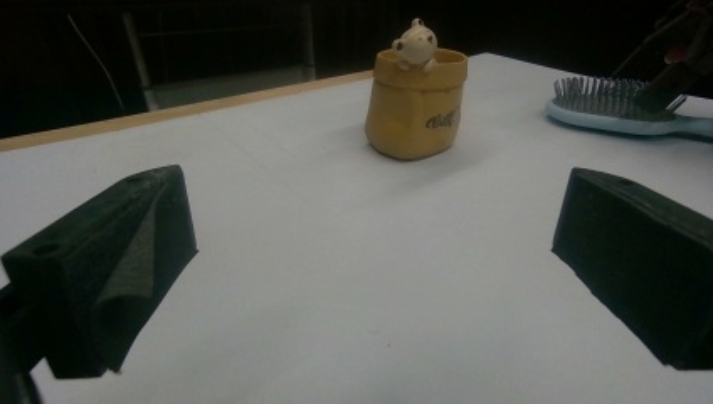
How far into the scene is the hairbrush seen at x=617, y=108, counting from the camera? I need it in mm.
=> Around 364 mm.
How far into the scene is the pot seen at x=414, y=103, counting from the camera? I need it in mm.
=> Around 284 mm.
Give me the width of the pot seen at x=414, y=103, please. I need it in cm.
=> That'd be about 7.5 cm.
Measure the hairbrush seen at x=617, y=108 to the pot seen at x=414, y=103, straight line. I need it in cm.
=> Straight line: 23.2 cm.
